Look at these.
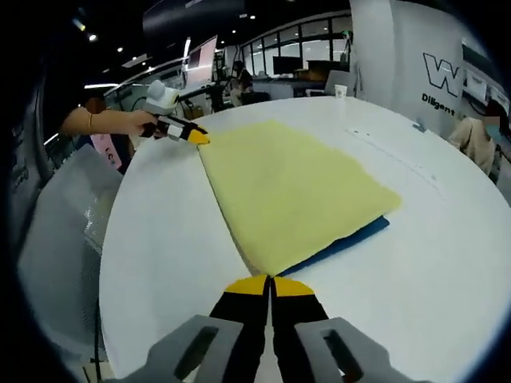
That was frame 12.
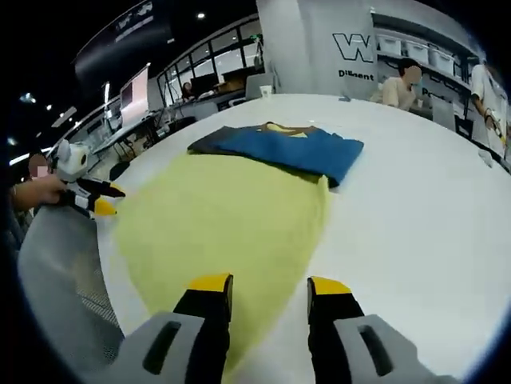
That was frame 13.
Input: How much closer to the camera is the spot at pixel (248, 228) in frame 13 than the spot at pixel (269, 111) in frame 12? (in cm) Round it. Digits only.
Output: 36
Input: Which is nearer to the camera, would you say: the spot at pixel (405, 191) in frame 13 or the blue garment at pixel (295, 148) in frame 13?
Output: spot at pixel (405, 191) in frame 13
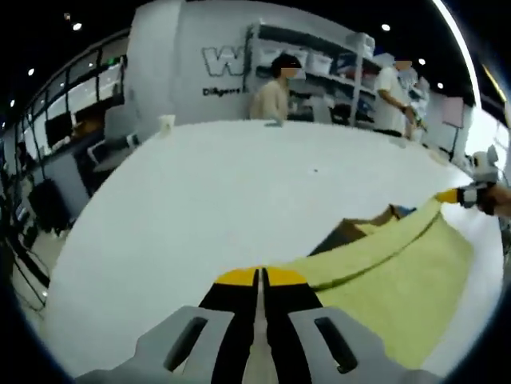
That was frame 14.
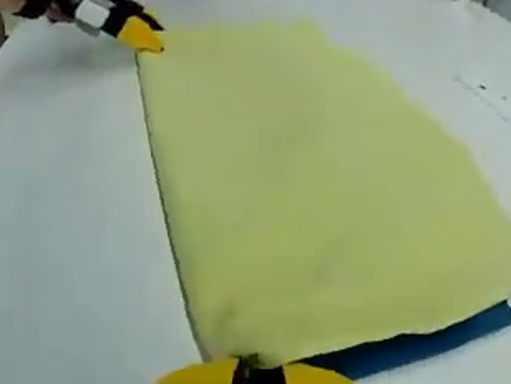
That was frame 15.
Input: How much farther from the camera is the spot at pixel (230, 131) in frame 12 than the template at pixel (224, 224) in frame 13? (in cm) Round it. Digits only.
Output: 21
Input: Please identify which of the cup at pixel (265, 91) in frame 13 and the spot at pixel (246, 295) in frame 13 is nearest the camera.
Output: spot at pixel (246, 295) in frame 13
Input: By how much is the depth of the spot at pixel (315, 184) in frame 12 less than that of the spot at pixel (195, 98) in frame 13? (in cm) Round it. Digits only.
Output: 202
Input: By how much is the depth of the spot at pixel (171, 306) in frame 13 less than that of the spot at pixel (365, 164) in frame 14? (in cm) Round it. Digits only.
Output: 29
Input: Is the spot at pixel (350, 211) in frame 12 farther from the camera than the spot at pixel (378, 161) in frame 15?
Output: No.
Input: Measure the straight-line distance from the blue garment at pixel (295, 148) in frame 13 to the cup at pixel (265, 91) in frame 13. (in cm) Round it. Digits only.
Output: 78
